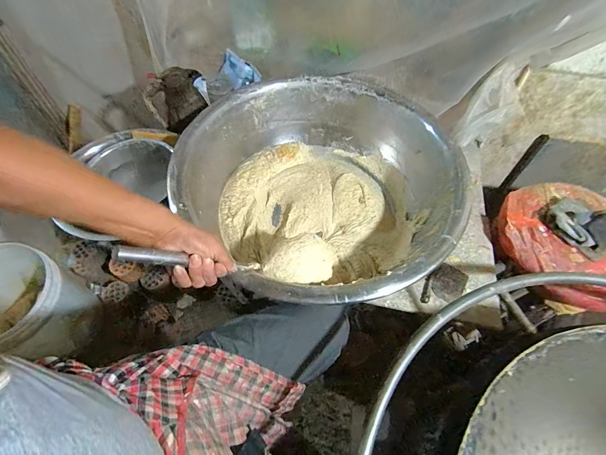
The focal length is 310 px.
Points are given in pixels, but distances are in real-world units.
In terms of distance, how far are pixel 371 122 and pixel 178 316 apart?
1050 mm

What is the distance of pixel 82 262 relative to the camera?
1.29 metres

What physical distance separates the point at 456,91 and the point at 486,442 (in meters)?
0.73

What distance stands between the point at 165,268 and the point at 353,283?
1023 millimetres

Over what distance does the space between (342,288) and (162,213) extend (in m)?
0.29

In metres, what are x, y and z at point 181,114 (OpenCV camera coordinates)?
(-0.318, -0.294, 0.823)

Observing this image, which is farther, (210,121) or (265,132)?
(265,132)

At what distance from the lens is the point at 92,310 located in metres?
1.20

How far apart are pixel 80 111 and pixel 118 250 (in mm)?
1187

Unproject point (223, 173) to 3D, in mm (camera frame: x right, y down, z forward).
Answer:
(-199, -137, 791)

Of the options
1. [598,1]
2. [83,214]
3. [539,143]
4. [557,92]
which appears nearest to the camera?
[83,214]

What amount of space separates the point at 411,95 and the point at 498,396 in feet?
2.28

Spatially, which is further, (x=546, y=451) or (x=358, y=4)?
(x=358, y=4)

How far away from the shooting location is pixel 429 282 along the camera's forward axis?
700 millimetres

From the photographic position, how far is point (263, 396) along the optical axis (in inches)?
20.29

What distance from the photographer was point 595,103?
0.78m

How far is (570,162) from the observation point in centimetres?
89.9

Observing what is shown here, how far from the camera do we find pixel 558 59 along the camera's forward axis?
2.328 feet

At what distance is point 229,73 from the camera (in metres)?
0.93

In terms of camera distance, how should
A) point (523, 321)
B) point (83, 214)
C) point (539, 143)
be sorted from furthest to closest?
point (539, 143) → point (523, 321) → point (83, 214)

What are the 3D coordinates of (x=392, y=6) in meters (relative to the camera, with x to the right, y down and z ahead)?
(0.190, -0.471, 0.670)

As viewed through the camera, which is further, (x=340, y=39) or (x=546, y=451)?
(x=340, y=39)

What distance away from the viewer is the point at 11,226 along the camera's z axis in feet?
4.38
